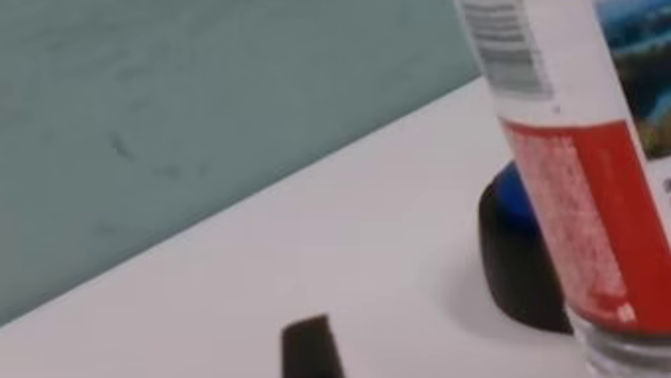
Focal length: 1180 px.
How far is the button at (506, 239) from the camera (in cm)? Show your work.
True span ≈ 4.6 cm
Edge pixels: (488, 187), (537, 329)
Span in pixels = √((537 − 488)² + (329 − 187)²) = 150 px
Distance from the camera = focal length × true span / span in pixels = 1180 × 4.6 / 150 = 36.2 cm
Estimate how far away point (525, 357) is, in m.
0.35
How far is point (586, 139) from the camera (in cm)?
25.2
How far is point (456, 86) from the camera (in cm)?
57.7
